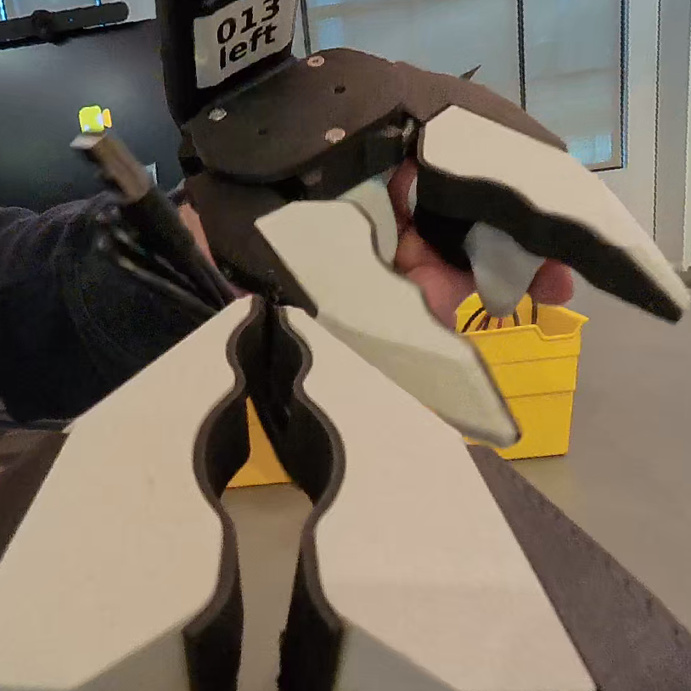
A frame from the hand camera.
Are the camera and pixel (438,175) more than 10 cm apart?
yes
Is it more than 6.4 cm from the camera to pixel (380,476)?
yes
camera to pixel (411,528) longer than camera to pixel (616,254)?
no
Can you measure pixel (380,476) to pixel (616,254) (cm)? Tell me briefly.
Estimated: 11.9 cm.
